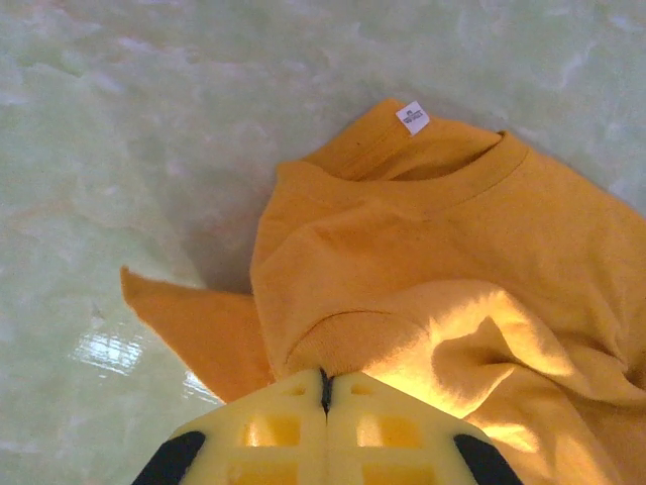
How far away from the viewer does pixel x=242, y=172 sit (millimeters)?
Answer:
about 229 mm
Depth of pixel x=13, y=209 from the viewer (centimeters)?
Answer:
about 20.6 cm
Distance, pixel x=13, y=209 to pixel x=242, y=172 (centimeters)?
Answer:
about 12.0 cm
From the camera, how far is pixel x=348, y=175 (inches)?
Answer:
about 9.2 in
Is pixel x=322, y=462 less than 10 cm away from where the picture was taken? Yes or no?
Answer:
yes
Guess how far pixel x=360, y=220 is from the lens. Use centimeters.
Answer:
about 23.2 cm
